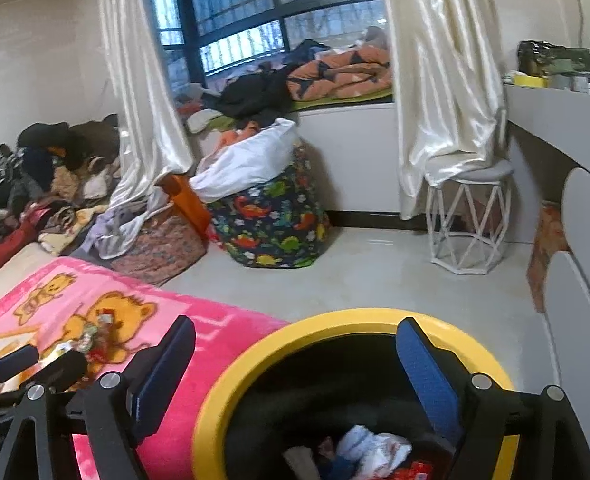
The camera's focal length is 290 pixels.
Operator: i need the depth for point (298, 161)
(Unit: cm)
Robot: 119.6
Operator: depth of point (70, 96)
(Unit: cm)
Robot: 175.9
Operator: Is point (389, 207) nearer to the camera than point (529, 183), or the other way round?
Robot: point (529, 183)
